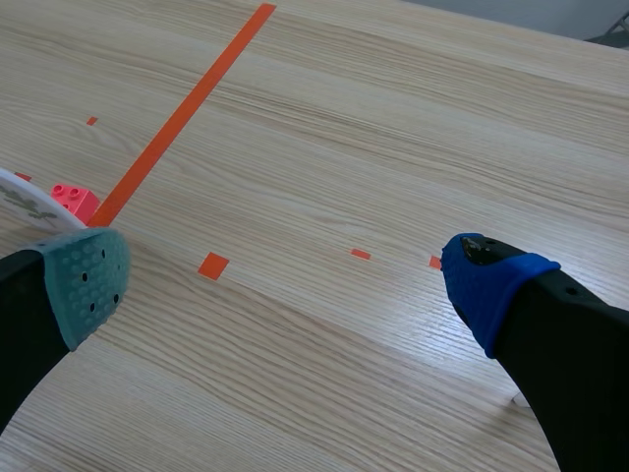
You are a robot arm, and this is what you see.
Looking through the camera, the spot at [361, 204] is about 335 millimetres away.
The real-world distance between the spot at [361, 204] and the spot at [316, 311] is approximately 102 millimetres.
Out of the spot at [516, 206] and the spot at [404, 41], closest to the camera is the spot at [516, 206].
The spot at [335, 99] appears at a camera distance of 391 millimetres.
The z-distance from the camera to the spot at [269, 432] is 258 millimetres.
